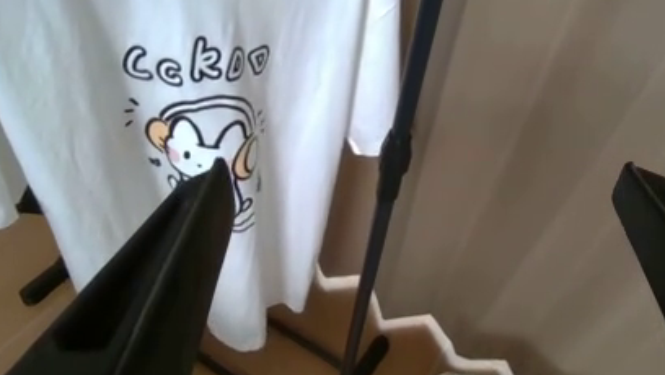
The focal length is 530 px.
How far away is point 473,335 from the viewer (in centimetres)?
116.8

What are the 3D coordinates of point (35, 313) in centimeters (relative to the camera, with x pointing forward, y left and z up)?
(126.3, 67.8, -29.2)

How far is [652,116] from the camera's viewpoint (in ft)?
2.008

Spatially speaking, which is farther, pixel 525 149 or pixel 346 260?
pixel 346 260

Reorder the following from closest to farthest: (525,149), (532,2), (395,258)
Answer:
1. (532,2)
2. (525,149)
3. (395,258)

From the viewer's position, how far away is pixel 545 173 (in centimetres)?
77.2

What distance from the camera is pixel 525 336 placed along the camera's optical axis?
1070 millimetres

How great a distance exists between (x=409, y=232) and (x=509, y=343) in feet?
1.174

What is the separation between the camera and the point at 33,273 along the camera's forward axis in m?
1.334

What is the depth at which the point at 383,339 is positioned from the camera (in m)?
1.262

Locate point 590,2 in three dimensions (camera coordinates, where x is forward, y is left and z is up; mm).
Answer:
(577, -295, 211)

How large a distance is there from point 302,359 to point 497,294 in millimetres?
499

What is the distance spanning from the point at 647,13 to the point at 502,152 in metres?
0.299

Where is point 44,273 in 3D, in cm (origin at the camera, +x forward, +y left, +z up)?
(131.3, 68.0, -20.6)

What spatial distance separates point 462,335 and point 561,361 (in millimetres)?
233

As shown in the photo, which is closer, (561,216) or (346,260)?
(561,216)

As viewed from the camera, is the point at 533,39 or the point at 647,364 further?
the point at 647,364

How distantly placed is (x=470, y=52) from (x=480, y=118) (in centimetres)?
11.4

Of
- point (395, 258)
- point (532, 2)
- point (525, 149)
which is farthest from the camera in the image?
point (395, 258)

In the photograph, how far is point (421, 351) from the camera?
1.264 metres

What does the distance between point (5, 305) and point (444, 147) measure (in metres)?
1.073

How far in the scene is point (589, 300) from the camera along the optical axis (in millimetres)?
886

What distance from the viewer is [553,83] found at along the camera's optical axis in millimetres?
673
